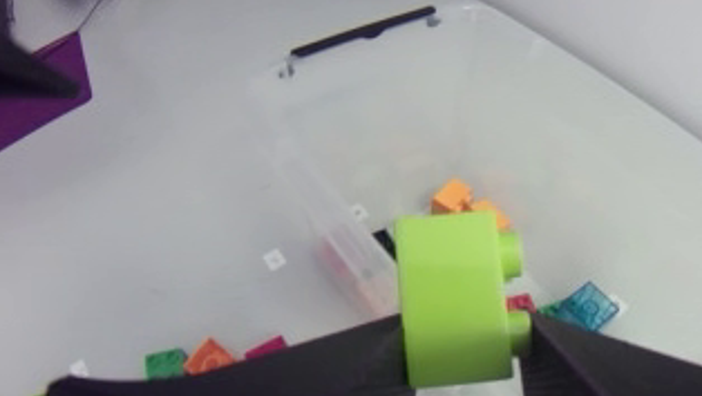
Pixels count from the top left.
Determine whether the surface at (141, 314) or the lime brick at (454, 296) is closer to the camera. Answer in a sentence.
It's the lime brick at (454, 296).
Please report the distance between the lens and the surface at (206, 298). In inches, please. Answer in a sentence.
It's 15.8 inches away.
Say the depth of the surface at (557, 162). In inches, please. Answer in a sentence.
The surface at (557, 162) sits about 12.6 inches away.
